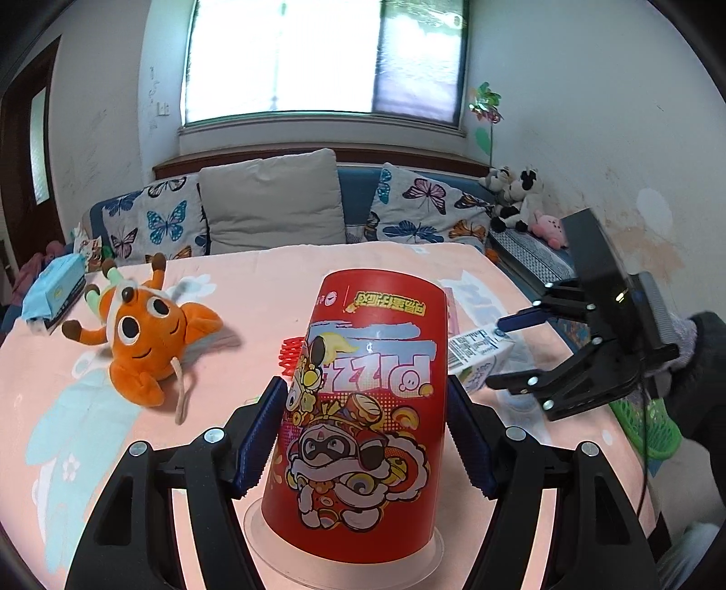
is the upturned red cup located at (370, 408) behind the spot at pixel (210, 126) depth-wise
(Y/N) N
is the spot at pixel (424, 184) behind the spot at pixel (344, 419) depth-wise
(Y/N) Y
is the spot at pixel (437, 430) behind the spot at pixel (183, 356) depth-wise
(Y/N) N
